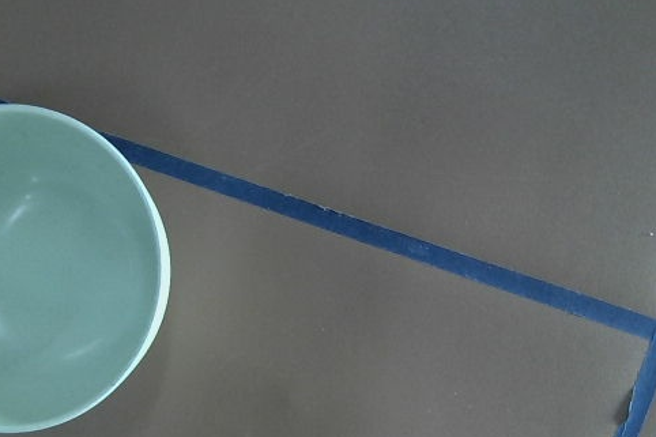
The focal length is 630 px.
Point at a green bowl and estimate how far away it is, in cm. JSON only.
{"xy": [23, 263], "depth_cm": 30.0}
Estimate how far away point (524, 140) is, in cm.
29.3
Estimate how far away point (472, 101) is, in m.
0.295
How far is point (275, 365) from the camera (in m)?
0.306
